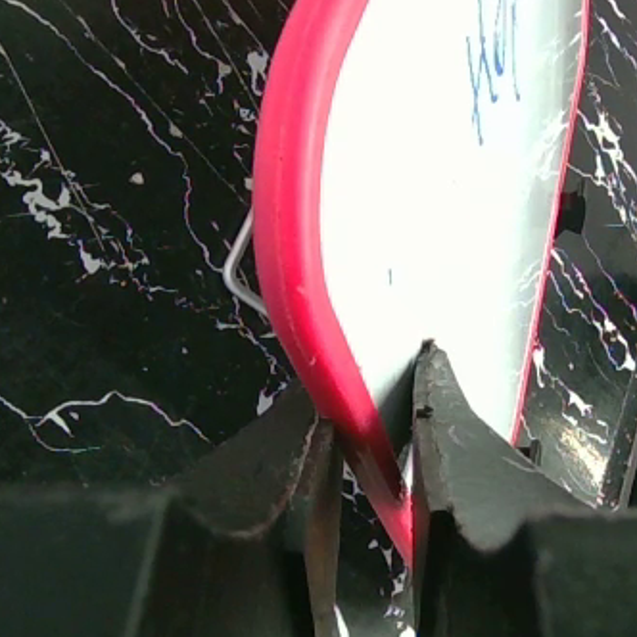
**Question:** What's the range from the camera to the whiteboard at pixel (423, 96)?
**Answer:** Roughly 12.7 centimetres.

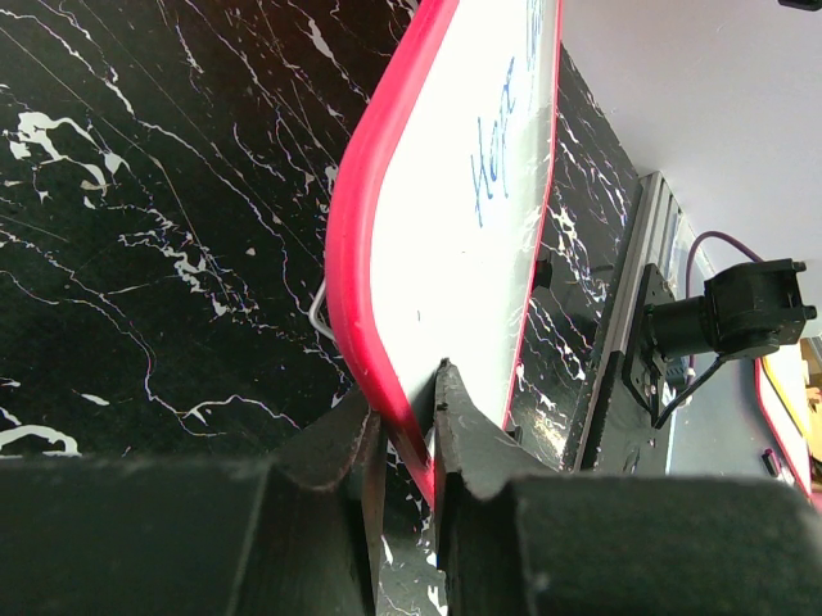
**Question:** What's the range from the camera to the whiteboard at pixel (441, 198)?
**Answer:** Roughly 12.5 centimetres.

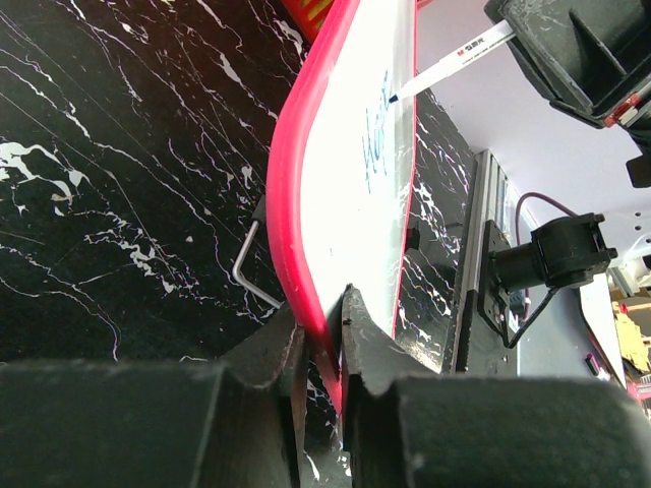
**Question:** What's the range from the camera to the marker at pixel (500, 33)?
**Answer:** Roughly 20.7 centimetres.

